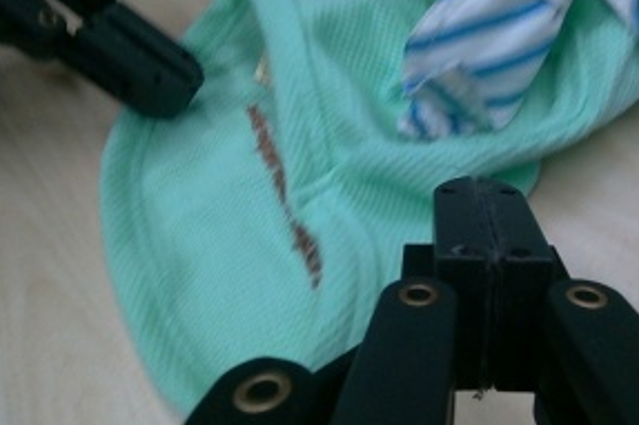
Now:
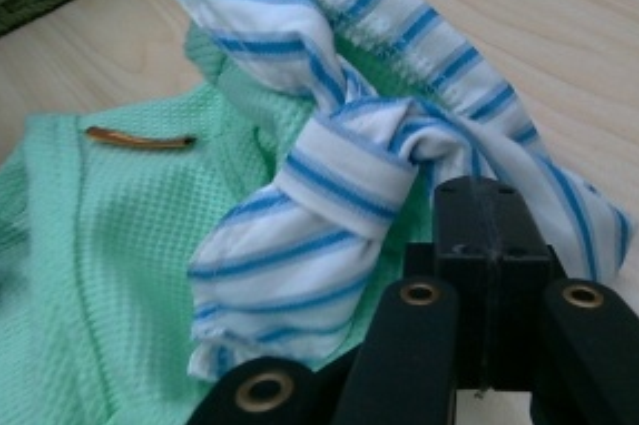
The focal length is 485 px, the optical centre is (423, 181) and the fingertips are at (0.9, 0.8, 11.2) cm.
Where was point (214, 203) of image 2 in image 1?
[389, 30]
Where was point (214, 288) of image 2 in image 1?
[427, 57]
